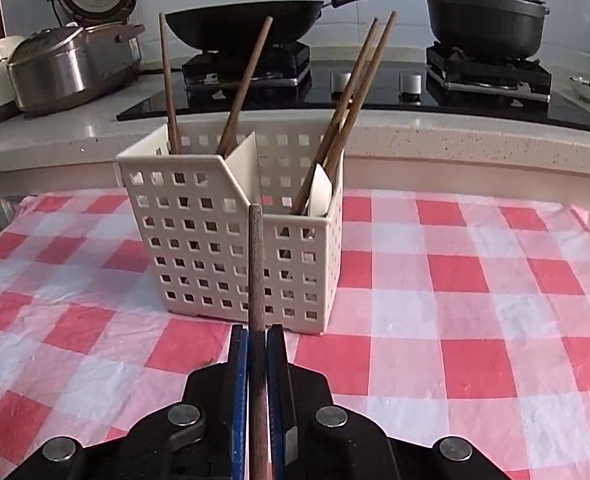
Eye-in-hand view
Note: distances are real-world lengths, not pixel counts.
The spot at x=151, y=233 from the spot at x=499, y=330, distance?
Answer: 0.289 meters
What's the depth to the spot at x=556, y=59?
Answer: 0.836 meters
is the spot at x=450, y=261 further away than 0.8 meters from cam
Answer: no
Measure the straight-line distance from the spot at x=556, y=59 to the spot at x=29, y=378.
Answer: 1.264 meters
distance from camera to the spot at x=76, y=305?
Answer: 0.339 meters
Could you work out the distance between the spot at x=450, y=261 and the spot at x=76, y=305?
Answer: 0.369 meters
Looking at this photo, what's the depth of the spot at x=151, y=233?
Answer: 0.283 meters
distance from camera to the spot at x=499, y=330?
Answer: 0.293 meters
